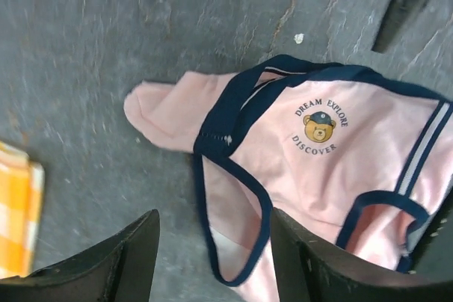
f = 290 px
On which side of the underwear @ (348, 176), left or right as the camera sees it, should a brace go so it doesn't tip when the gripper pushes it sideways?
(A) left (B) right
B
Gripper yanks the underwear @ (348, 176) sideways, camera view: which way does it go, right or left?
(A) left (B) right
A
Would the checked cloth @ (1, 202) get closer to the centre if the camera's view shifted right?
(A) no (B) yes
A
